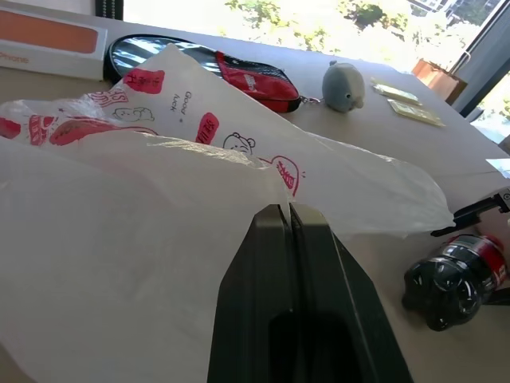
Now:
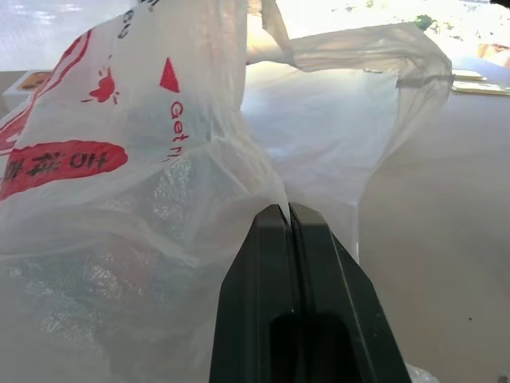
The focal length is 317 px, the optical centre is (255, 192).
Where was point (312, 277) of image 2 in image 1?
on the gripper
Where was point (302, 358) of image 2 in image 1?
on the gripper
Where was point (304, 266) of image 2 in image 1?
on the gripper
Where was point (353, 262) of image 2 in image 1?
on the gripper
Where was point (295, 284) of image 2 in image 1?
on the gripper
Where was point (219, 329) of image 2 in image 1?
on the gripper
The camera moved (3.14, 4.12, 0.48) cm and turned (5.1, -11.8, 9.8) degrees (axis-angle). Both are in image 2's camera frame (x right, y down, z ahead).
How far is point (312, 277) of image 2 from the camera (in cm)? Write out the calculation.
Match in image 1: it moves with the camera, so can't triangulate
Estimated depth ~ 6.3 cm
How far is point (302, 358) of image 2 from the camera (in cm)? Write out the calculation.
Match in image 1: it moves with the camera, so can't triangulate
Estimated depth ~ 6.1 cm
